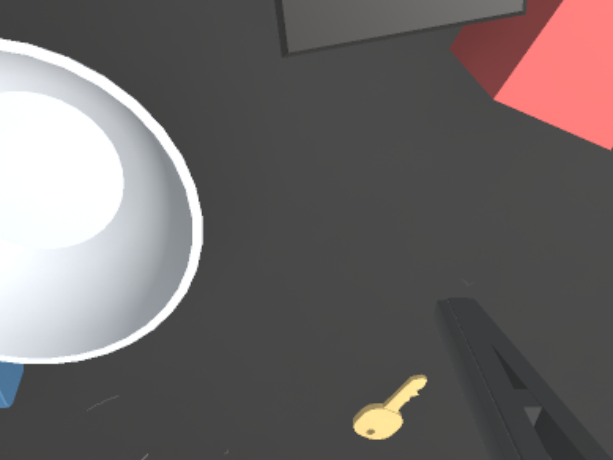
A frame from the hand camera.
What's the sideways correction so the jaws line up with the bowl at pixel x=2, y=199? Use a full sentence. The side-to-side move that centers the gripper on the bowl is 2.5 inches to the left.
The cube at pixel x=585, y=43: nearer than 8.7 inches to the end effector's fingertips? yes
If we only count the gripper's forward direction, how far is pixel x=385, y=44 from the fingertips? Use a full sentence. Moving straight along its axis, the tool tip reaches the level of pixel x=385, y=44 after 4.3 inches.
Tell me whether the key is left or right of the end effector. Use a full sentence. To reach the key, the hand has to go right.
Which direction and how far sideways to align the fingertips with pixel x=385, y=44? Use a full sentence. The side offset from the fingertips to pixel x=385, y=44 works out to 2.4 inches to the right.
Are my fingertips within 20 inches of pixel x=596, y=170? yes
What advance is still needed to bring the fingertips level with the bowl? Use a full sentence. For the fingertips to be even with the bowl, the arm must advance 4.1 inches.
